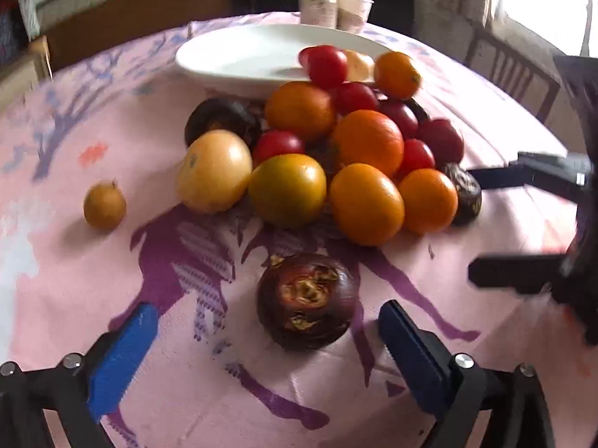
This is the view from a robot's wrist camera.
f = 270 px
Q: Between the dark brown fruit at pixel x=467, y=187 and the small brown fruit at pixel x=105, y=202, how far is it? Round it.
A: 21 cm
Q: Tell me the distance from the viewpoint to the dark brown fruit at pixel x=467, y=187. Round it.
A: 13 cm
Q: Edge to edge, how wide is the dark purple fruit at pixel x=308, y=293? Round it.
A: 4 cm
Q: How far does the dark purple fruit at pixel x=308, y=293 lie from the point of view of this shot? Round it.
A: 10 cm
